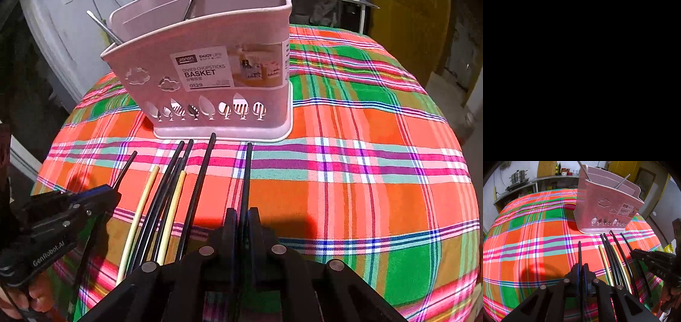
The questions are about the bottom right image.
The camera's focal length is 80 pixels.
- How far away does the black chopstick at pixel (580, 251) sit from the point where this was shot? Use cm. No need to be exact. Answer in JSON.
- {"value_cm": 14}
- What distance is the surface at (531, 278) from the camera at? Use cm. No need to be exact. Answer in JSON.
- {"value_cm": 10}
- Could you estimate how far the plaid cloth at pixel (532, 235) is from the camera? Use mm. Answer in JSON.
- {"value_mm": 138}
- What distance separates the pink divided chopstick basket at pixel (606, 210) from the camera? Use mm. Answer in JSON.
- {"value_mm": 125}
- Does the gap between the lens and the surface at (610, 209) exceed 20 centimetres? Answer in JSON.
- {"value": false}
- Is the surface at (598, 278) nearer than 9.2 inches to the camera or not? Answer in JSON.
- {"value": true}
